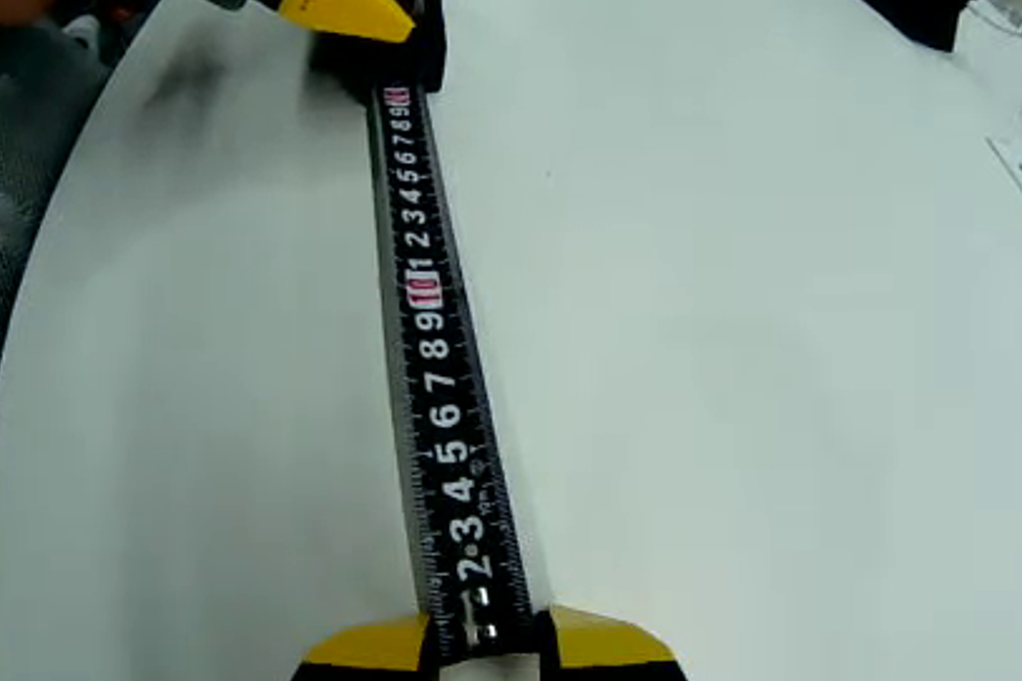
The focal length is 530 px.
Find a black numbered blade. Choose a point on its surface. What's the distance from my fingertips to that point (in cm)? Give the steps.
Where the fingertips would meet: at (487, 608), depth ≈ 12.5 cm
Black numbered blade: at (460, 518), depth ≈ 12.4 cm
Forward = object depth - fingertip depth = 12.4 - 12.5 = -0.1 cm
Right of the fingertips ≈ -0.7 cm
Down from the fingertips ≈ -2.5 cm
Distance = sqrt(forward^2 + right^2 + down^2) = sqrt((-0.1)^2 + (-0.7)^2 + (-2.5)^2) = 2.6 cm
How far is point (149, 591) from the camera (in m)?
0.128
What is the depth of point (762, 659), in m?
0.114
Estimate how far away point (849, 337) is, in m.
0.154
